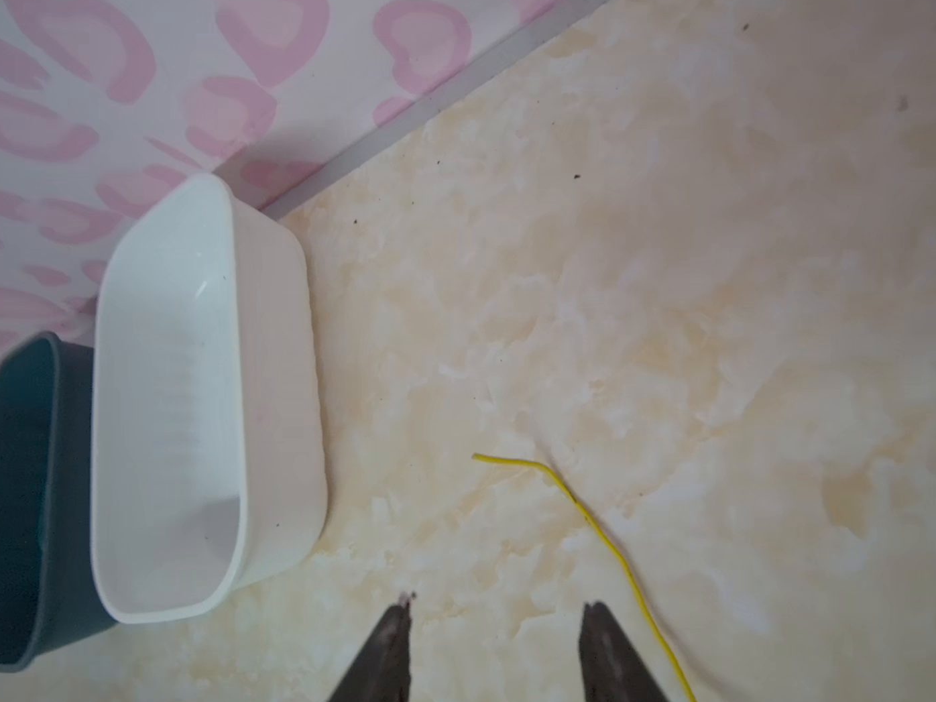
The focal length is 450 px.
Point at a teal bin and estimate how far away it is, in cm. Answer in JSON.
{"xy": [25, 537], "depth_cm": 42.4}
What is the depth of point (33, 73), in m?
0.26
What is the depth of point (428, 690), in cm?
23.6
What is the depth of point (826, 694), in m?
0.16
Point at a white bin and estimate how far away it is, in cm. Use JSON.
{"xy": [208, 476], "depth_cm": 34.8}
